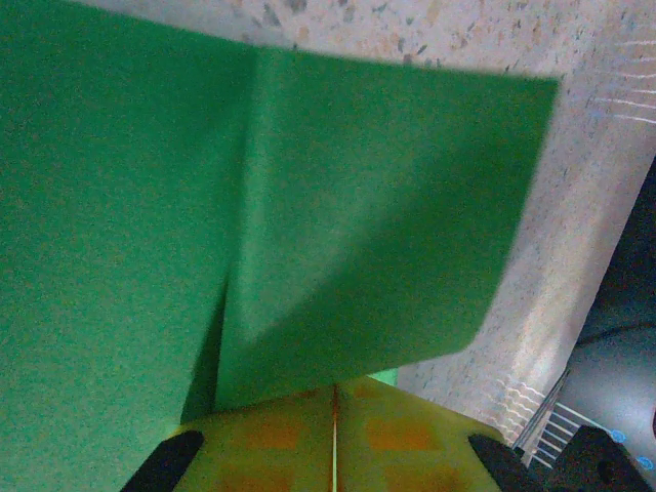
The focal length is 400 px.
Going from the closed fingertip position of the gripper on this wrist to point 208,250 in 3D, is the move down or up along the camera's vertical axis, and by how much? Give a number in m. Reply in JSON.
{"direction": "up", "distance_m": 0.033}

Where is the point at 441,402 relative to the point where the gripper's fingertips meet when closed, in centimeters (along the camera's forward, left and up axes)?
(7.9, -4.8, -3.4)

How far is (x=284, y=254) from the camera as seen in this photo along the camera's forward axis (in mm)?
71

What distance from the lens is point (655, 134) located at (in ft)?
1.29

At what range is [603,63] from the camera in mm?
174

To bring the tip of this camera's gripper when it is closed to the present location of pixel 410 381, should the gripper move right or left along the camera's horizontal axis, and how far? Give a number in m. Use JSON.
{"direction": "right", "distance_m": 0.027}

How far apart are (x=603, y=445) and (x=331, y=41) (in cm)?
15.7

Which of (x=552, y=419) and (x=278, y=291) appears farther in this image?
(x=552, y=419)

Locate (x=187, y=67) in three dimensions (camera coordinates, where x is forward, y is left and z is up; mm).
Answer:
(48, 17, 22)

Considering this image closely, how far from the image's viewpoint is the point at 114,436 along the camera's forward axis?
0.06m

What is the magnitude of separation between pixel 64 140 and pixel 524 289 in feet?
0.71

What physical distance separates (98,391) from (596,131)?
245 mm

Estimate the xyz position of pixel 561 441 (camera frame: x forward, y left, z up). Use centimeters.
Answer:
(62.0, -36.6, -30.7)

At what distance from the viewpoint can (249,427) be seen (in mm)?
66

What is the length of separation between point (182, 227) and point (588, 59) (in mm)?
176

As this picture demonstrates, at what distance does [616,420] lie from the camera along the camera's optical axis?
570 mm

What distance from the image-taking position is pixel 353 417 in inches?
2.69

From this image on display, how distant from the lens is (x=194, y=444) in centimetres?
6.1

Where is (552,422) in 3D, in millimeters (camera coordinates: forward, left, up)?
(625, -356, -281)

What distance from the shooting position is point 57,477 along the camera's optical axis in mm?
54

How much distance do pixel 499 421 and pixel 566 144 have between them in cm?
22.5

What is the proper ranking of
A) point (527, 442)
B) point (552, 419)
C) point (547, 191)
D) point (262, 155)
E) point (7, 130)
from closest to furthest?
point (7, 130)
point (262, 155)
point (547, 191)
point (527, 442)
point (552, 419)

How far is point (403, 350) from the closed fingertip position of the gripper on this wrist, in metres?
0.03

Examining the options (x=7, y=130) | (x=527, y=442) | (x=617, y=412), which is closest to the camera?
(x=7, y=130)

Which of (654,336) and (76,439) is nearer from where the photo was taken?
(76,439)

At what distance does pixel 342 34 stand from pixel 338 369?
0.07 meters
